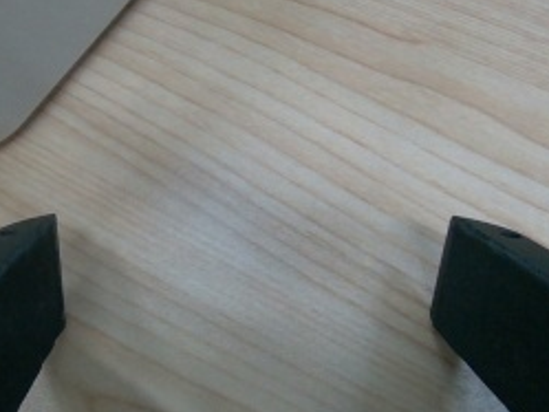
Input: Which is nearer to us in this shot, pixel [117, 225] or pixel [393, 60]?
Output: Pixel [117, 225].
Input: Is it pixel [329, 91] or pixel [1, 201] that's closer to the camera?
Output: Pixel [1, 201].
Input: how much further is pixel [413, 67] than pixel [389, 393] from the cam
No need to be exact.
Output: 5 cm.
Input: Let me know the depth of pixel [18, 73]. No need to be exact.
Output: 10 cm.
Input: Estimate, in the real 3D scene, the distance from pixel [1, 201] to pixel [329, 91]. No need to be exact.
Output: 9 cm.
